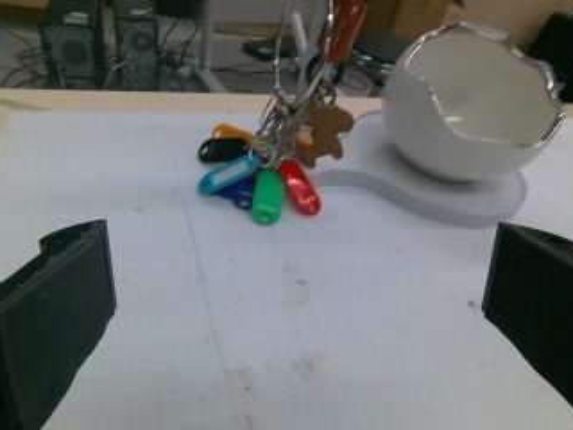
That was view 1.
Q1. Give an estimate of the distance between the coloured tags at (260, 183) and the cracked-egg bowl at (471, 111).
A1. 0.233 m

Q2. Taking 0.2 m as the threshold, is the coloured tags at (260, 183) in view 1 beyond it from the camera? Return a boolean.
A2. True

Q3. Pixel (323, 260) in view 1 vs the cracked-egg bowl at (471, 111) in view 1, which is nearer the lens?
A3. Pixel (323, 260) in view 1

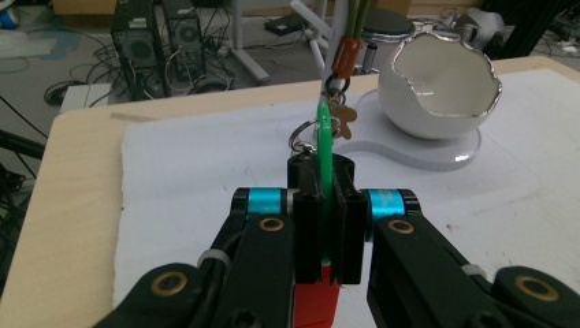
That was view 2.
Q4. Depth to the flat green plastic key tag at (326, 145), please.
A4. 0.095 m

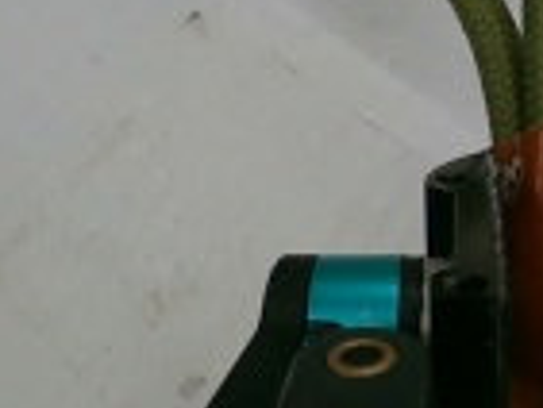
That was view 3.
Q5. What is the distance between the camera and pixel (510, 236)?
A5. 0.099 m

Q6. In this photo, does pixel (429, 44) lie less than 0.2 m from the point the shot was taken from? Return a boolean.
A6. False

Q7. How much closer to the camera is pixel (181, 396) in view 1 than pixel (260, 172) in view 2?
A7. 0.151 m

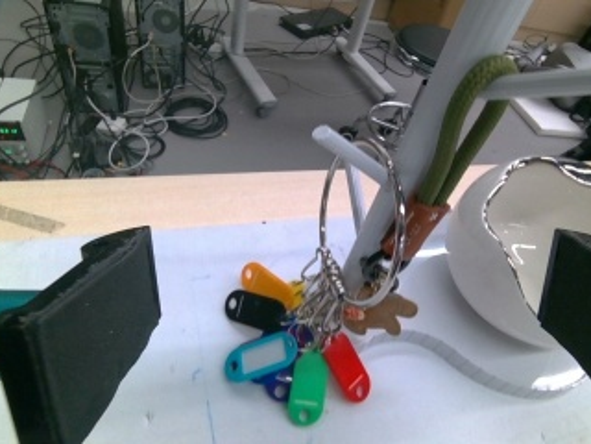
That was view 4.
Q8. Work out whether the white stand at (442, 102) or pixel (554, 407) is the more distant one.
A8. Pixel (554, 407)

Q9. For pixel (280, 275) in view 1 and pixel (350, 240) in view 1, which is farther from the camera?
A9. Pixel (350, 240) in view 1

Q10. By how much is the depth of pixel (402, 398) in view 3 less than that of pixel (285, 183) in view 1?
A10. 0.231 m

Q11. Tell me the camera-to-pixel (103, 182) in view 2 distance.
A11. 0.329 m

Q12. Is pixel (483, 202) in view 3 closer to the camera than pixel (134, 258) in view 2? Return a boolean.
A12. True

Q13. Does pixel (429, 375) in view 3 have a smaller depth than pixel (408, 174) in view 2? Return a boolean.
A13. True

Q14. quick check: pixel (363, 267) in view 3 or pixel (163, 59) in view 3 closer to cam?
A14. Pixel (363, 267) in view 3

